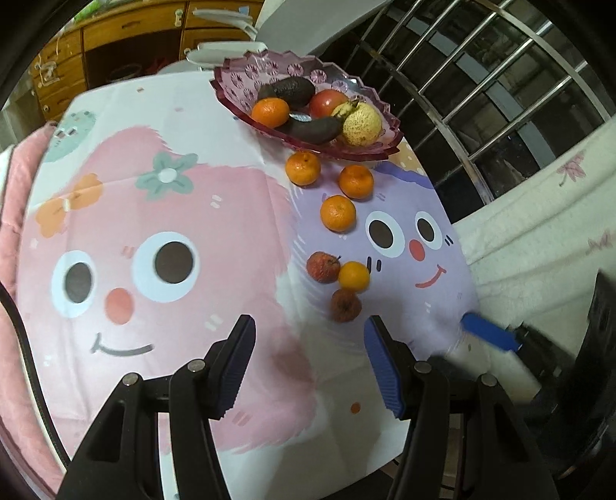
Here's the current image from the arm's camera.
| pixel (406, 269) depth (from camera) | 29.5 centimeters |
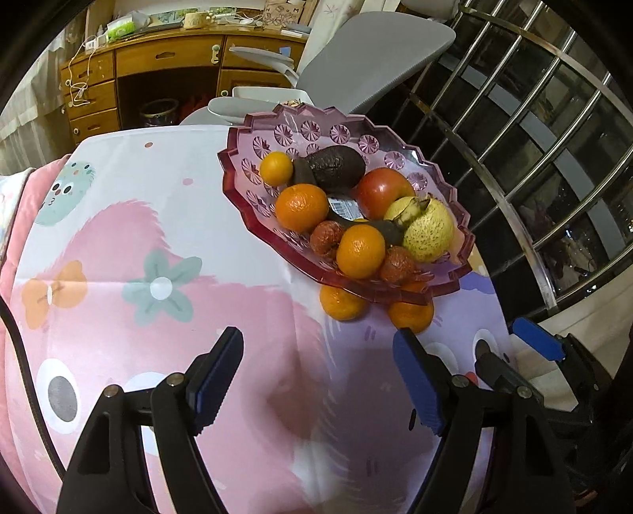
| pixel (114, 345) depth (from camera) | 14.0 centimeters |
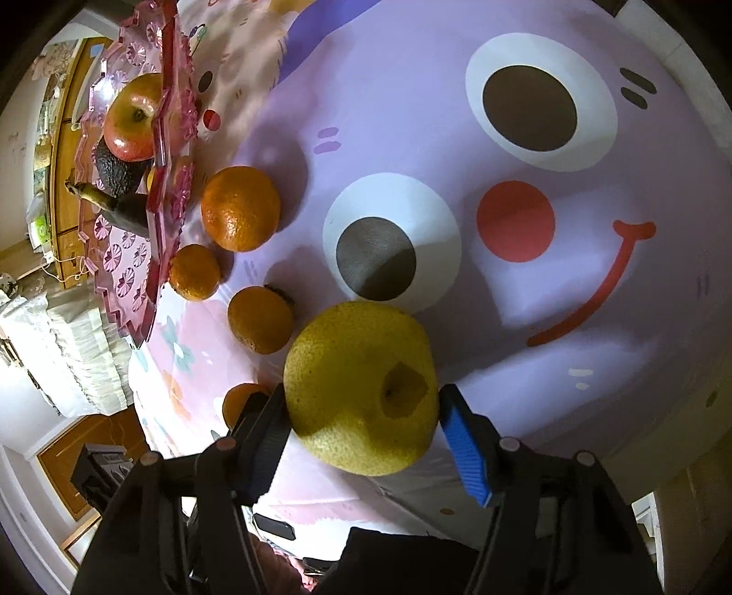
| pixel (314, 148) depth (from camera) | 11.8 centimeters |
